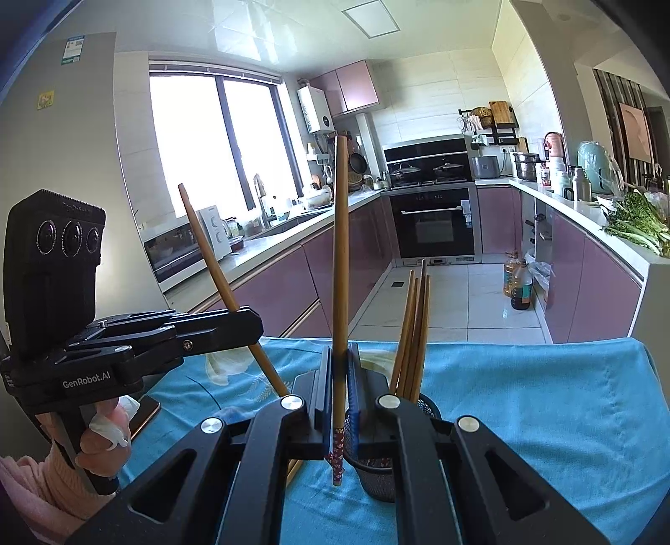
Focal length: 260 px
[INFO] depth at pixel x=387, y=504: 0.190 m
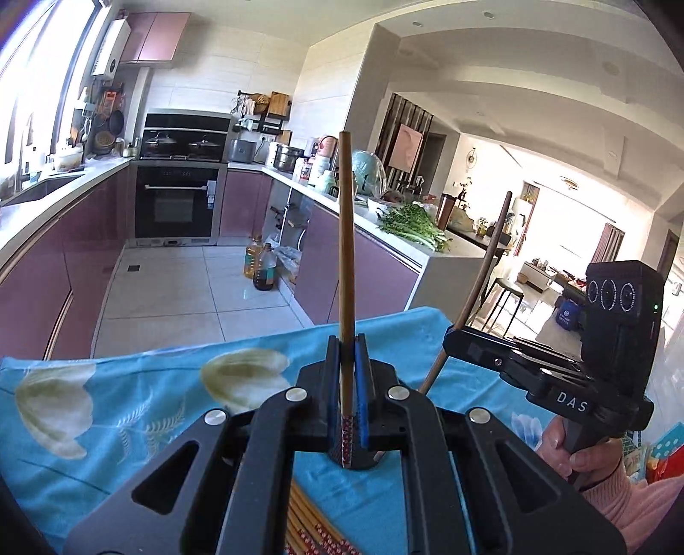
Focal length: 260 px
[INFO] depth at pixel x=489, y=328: 2.702 m
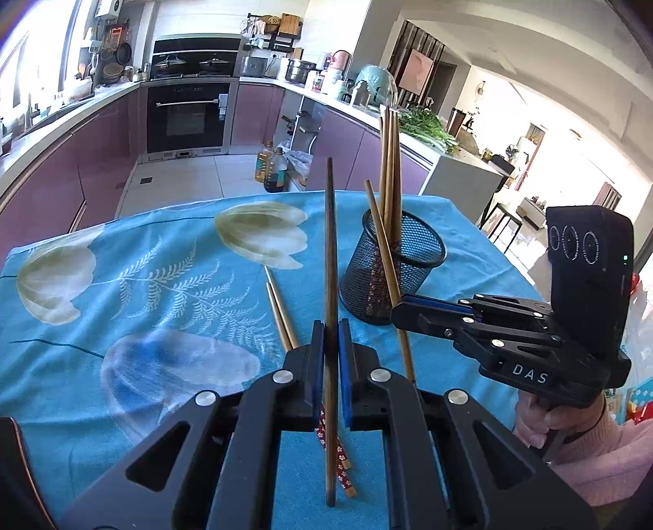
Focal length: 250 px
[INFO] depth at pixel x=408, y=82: 2.852 m
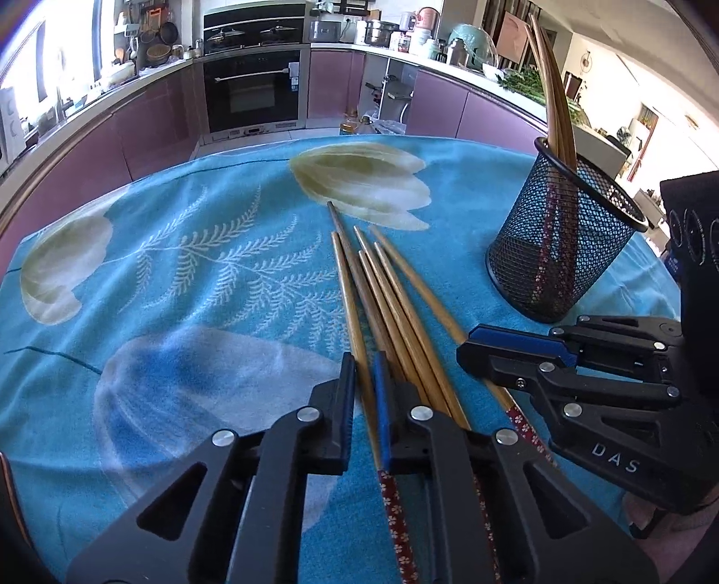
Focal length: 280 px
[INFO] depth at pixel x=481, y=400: 0.125 m
